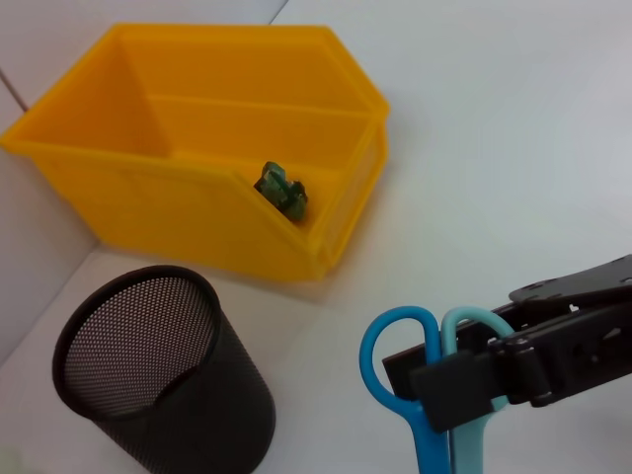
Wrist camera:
[INFO] lens-to-point [346, 112] distance (centimeters): 41.1
[INFO] point [470, 142] camera distance (centimeters): 45.2
[INFO] distance from camera to point [525, 25] (centimeters): 53.0
[INFO] distance from camera to point [517, 179] (centimeters): 41.8
[INFO] true distance point [517, 179] to point [470, 142] (centimeters): 5.2
[INFO] measured depth of point [242, 248] (centimeters): 37.8
[INFO] which farther point [257, 280] vs point [208, 14]: point [208, 14]
[INFO] 3D dist point [242, 248] to point [208, 14] (centimeters): 27.6
